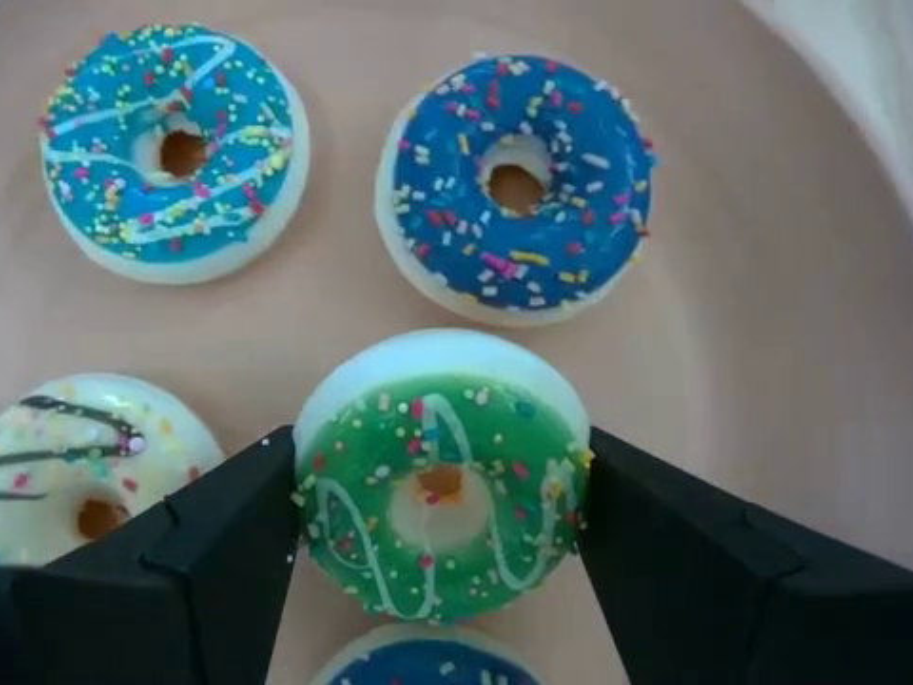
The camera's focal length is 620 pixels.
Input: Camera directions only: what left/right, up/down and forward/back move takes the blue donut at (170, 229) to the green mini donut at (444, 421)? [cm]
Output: right by 4.2 cm, then down by 2.9 cm, then back by 1.8 cm
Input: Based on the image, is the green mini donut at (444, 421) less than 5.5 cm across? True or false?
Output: true
